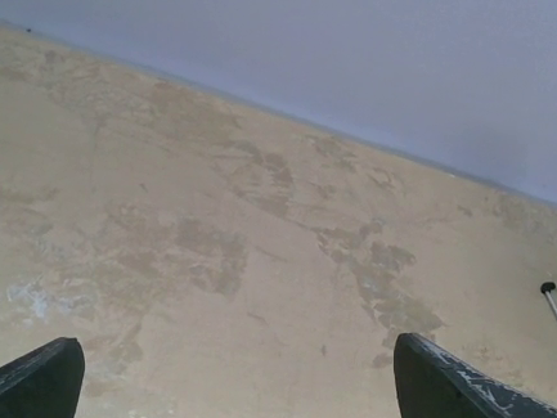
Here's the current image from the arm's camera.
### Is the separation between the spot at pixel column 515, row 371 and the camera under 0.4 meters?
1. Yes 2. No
2.

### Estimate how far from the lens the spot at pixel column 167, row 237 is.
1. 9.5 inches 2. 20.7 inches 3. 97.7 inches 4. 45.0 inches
2.

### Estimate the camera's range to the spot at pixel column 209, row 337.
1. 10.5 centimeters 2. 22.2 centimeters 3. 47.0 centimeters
3.

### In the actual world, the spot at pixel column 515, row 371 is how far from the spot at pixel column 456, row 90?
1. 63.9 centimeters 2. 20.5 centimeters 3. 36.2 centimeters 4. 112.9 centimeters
3.

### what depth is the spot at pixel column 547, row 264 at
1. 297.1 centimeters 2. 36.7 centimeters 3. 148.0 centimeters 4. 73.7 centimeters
4.

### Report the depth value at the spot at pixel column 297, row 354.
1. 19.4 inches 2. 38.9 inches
1.

